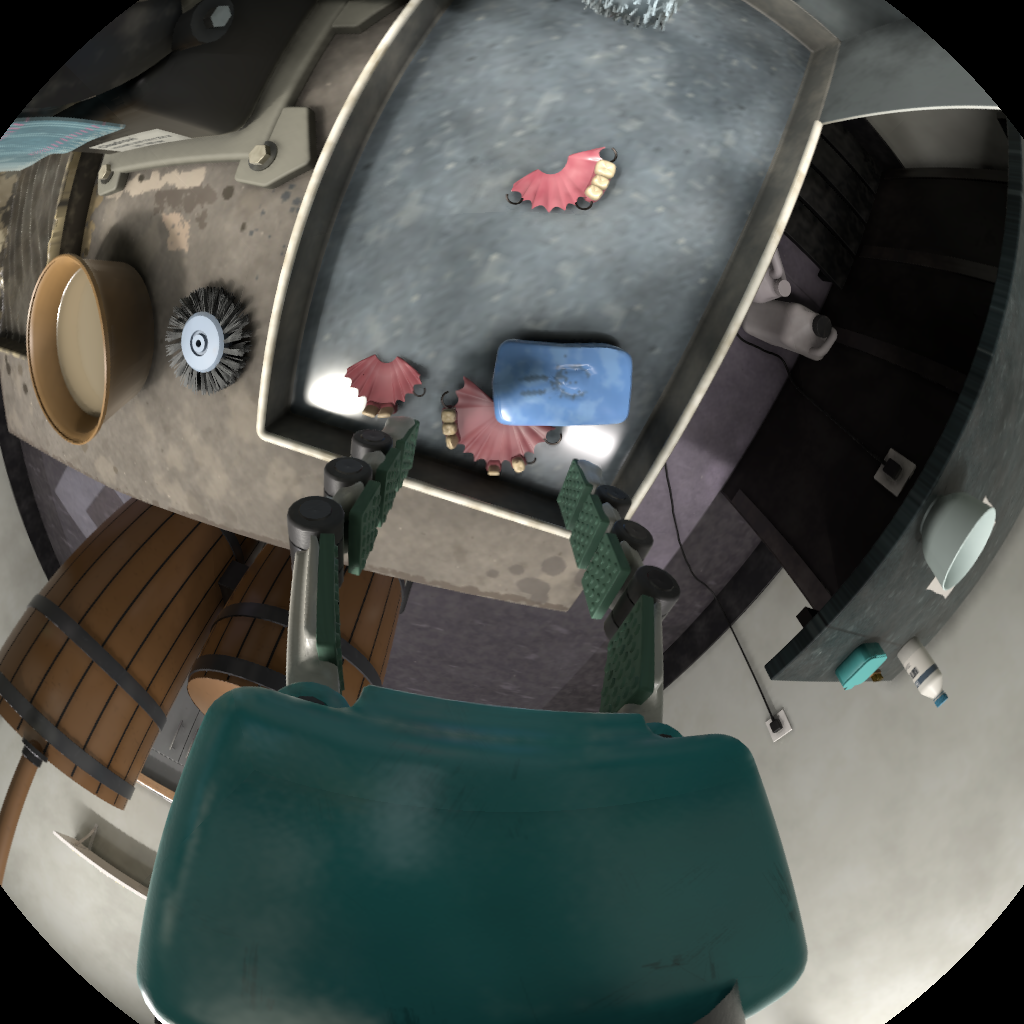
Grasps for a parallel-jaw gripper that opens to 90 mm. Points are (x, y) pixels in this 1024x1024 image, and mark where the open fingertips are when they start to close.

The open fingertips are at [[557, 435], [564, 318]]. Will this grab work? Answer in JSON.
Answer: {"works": true}

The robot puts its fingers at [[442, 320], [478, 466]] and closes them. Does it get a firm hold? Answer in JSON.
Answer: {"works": false, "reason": "misses"}

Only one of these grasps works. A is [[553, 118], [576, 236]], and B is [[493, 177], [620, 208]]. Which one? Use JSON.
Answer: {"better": "B", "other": "slips"}

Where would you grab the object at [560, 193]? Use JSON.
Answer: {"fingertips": [[523, 225], [624, 151]]}

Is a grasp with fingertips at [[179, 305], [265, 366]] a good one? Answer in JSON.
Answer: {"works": false, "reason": "blocked"}

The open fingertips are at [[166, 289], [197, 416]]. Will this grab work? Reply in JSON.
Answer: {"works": false, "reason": "slips"}

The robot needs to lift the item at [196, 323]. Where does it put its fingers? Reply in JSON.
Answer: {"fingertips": [[200, 272], [223, 406]]}

